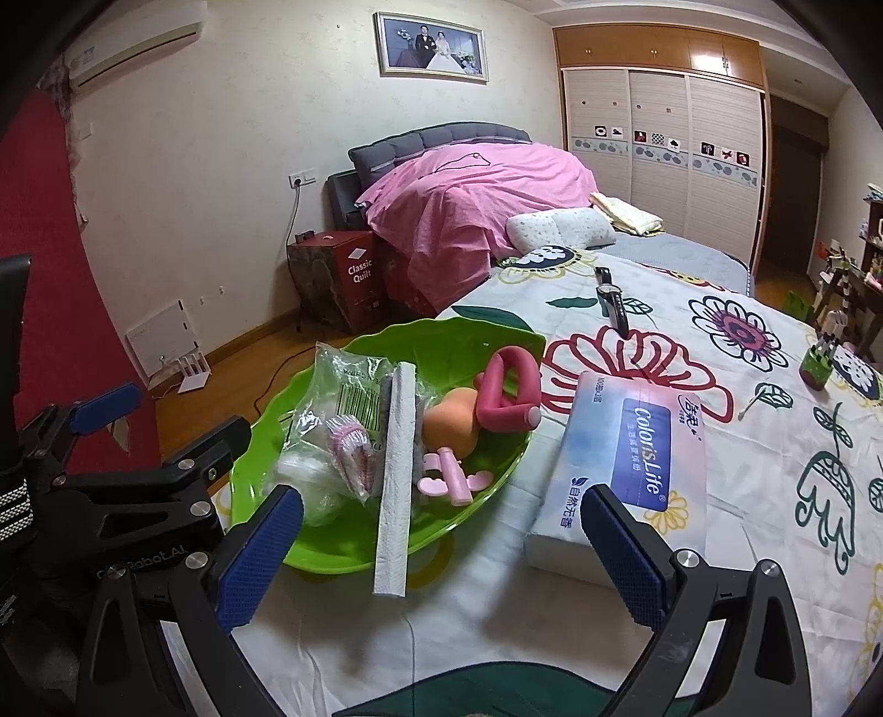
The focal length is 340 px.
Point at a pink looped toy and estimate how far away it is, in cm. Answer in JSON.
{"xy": [498, 412], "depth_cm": 19.7}
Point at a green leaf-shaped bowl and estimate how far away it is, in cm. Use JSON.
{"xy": [452, 349], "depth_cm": 28.8}
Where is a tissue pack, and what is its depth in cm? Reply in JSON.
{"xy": [633, 434], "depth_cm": 16.4}
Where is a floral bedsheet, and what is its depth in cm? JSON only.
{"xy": [485, 633], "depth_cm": 14.1}
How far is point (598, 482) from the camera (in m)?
0.15
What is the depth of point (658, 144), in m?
2.26
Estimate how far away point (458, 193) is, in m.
1.28
